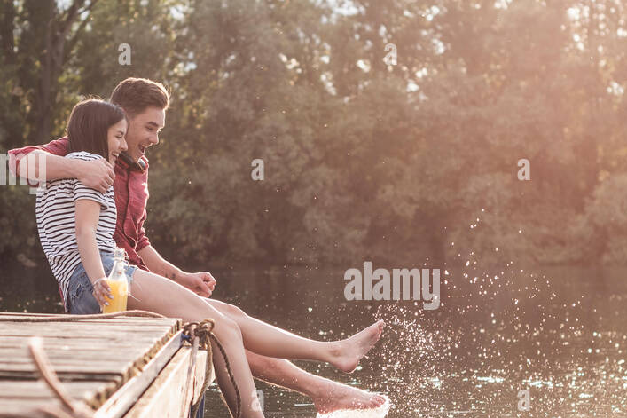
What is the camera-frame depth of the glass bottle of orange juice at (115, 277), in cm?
688.3
